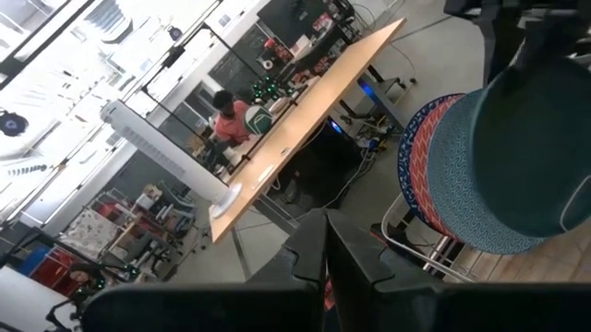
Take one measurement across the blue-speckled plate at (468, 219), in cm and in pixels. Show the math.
Actual size: about 18.5 cm
Edges: (444, 115), (502, 253)
Apparent size = sqrt((502 - 444)^2 + (253 - 115)^2) = 150 px
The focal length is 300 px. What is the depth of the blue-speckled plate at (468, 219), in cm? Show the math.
Distance = focal length * actual size / apparent size = 300 * 18.5 / 150 = 37.0 cm
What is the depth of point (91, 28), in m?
3.312
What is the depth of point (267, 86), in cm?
285.5
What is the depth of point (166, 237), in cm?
469.0
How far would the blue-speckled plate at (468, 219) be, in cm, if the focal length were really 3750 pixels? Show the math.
Distance = focal length * actual size / apparent size = 3750 * 18.5 / 150 = 462.5 cm
